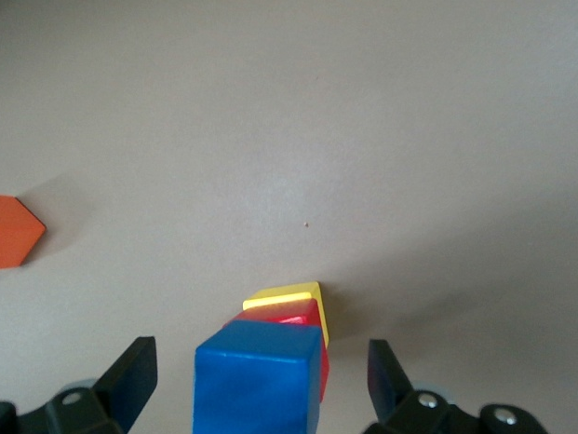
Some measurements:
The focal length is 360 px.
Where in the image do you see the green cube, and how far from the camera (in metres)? Not in view
Find a blue cube and give the pixel. (258, 385)
